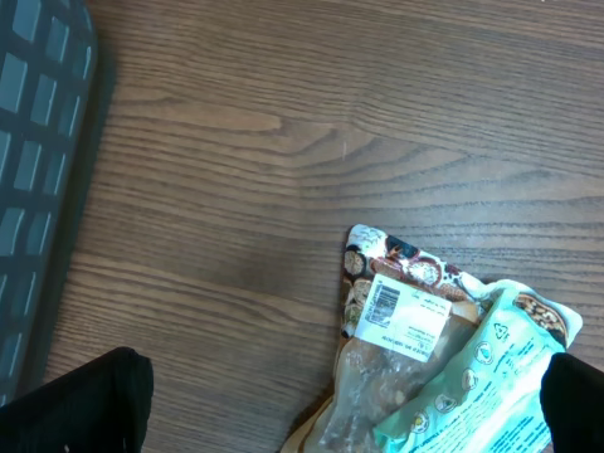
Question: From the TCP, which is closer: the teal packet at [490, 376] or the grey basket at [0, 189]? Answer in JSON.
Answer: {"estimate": "teal packet"}

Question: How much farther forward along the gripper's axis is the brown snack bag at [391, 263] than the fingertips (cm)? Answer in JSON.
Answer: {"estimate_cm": 14.6}

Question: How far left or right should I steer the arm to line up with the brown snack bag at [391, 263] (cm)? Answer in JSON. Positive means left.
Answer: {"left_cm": -3.1}

